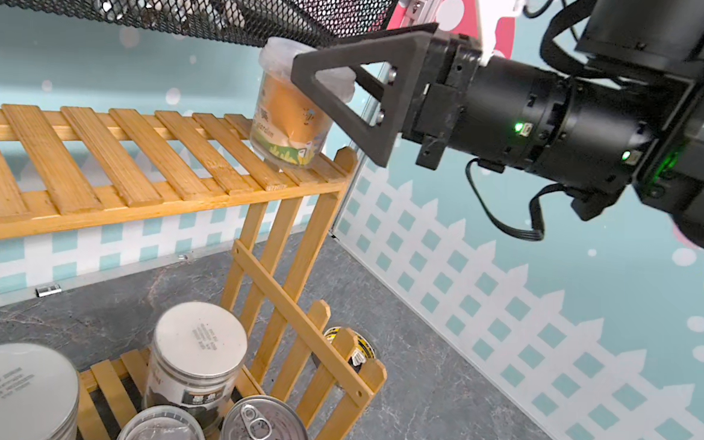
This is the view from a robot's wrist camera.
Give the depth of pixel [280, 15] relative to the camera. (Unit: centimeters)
That's 36.4 centimeters.

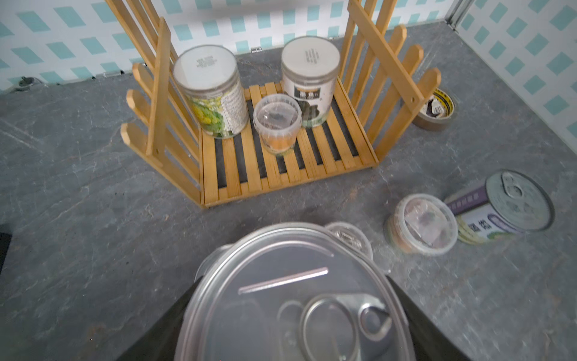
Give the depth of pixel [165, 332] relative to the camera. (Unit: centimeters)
That's 6.1 centimeters.

